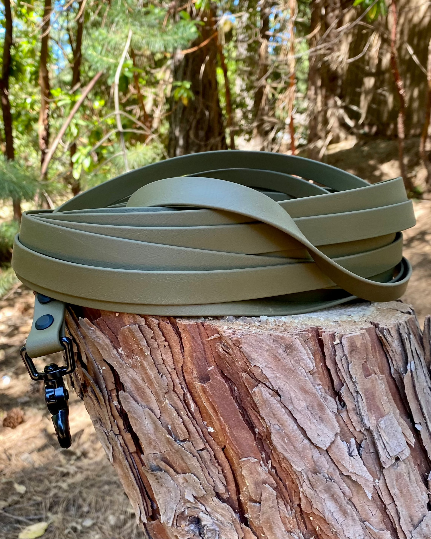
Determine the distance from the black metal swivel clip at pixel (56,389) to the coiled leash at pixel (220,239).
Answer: The direct distance between the black metal swivel clip at pixel (56,389) and the coiled leash at pixel (220,239) works out to 14.3cm.
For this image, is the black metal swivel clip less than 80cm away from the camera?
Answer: yes
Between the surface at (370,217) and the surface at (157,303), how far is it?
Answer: Between the surface at (157,303) and the surface at (370,217), the distance is 15.8cm.
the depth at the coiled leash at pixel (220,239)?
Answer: In this image, the depth of the coiled leash at pixel (220,239) is roughly 36.2cm.
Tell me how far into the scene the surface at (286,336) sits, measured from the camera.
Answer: The range from the camera to the surface at (286,336) is 35.5cm.
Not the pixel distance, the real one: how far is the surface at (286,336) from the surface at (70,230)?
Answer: The surface at (70,230) lies at a distance from the surface at (286,336) of about 15.6cm.
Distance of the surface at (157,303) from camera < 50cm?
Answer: yes
